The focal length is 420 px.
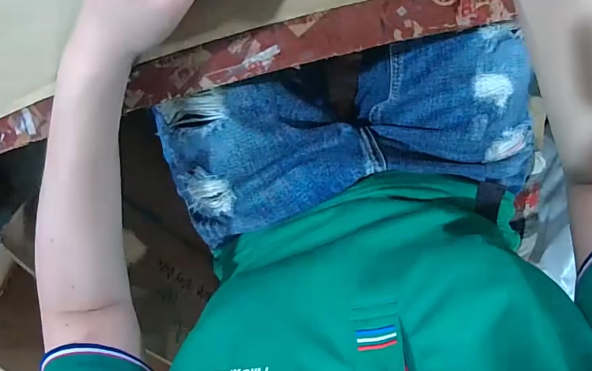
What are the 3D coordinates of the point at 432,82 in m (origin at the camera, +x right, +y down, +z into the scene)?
(0.112, -0.084, 0.323)

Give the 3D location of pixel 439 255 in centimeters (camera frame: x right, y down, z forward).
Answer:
(9.5, 4.9, 26.7)

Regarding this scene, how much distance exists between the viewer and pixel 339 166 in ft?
1.115

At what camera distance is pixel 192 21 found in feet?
0.812

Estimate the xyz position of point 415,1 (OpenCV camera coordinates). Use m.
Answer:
(0.076, -0.118, 0.241)

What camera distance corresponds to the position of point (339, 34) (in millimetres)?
256

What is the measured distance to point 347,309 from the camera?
23.5cm

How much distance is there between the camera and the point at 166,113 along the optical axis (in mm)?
323

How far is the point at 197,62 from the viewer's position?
0.877 feet

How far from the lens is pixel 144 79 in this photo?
0.275 meters

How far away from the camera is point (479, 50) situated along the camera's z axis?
0.281m

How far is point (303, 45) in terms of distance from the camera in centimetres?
26.0
